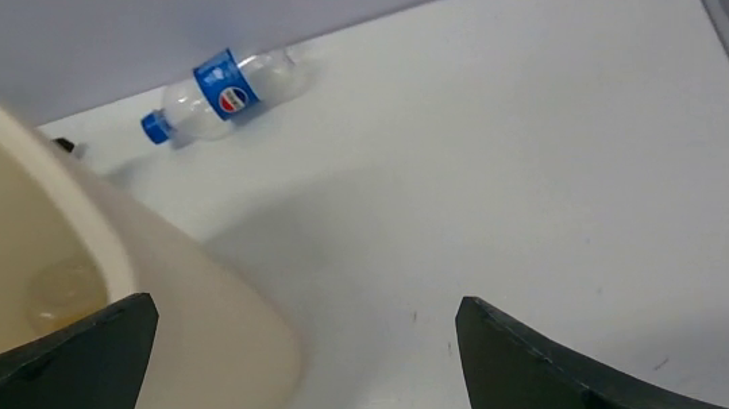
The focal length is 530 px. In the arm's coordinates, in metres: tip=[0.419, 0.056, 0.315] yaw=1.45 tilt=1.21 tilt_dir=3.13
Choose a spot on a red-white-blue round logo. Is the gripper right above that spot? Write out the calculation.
Red-white-blue round logo: at (232, 99)
Where the gripper would land: (428, 379)
Gap right in the image ≈ -0.159 m
Gap up in the image ≈ 0.253 m
Image right, in the arm's axes = (cos(yaw), sin(yaw)) = (cos(1.45), sin(1.45)) = (0.121, 0.993)
Image up, in the arm's axes = (-sin(yaw), cos(yaw)) = (-0.993, 0.121)
Move = gap right · image right + gap up · image up = -0.159 · (0.121, 0.993) + 0.253 · (-0.993, 0.121) = (-0.270, -0.127) m
New position = tip + move = (0.419, 0.056) + (-0.270, -0.127) = (0.149, -0.071) m
Distance to move = √((-0.270)² + (-0.127)²) = 0.298 m
Lined up (within 0.02 m)? 0.298 ≥ 0.02, so no
